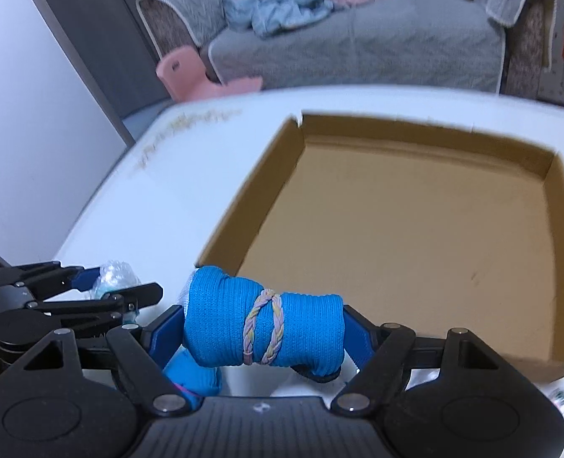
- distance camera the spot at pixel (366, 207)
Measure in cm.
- 28 centimeters
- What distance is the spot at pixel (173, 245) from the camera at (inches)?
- 13 inches
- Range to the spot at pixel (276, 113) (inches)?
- 17 inches
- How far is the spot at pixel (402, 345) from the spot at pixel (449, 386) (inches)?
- 1 inch
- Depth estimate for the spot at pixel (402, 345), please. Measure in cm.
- 8 centimeters
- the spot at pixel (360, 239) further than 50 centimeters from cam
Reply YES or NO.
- NO
